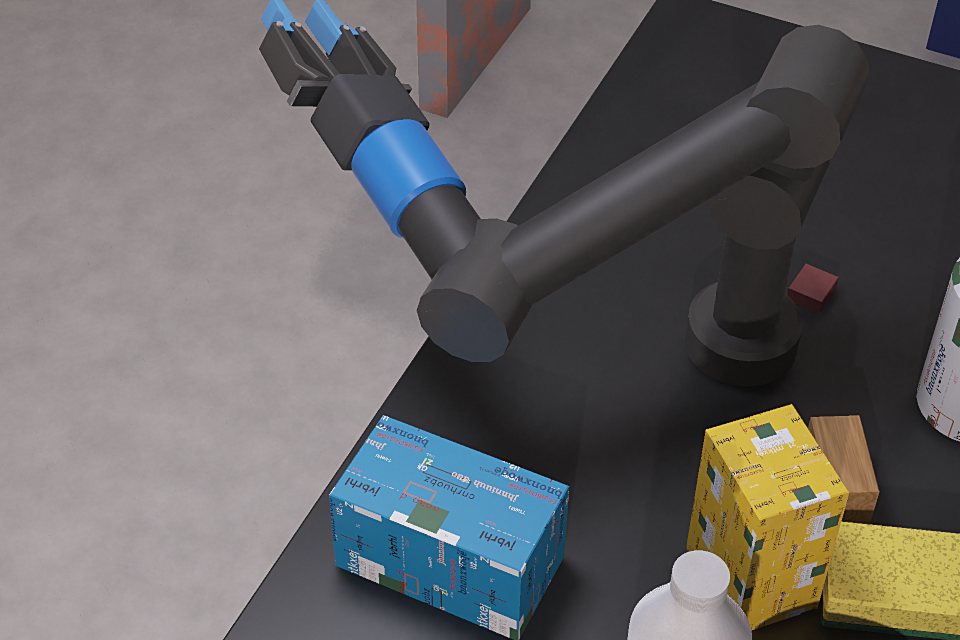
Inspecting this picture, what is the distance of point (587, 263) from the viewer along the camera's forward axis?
1.04 m

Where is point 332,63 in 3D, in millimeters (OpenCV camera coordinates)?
(-103, -180, 1184)

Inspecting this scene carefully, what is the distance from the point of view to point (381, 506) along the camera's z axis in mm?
1039

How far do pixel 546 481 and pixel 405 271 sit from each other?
3.906 ft

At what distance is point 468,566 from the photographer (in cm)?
103.0

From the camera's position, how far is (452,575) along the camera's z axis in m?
1.04

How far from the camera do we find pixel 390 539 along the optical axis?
1.05m

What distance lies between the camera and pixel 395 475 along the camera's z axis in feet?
3.46

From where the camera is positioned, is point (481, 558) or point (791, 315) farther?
point (791, 315)

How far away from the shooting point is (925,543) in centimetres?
108.0

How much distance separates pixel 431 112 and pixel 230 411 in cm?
60.5

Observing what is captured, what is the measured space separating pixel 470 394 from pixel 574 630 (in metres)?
0.21

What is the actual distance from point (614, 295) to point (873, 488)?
26.5 cm

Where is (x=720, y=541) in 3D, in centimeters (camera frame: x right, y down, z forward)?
(14.9, 13.8, 104.8)

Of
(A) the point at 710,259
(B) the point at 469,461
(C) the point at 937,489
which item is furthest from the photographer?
(A) the point at 710,259

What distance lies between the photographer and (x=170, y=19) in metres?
2.59
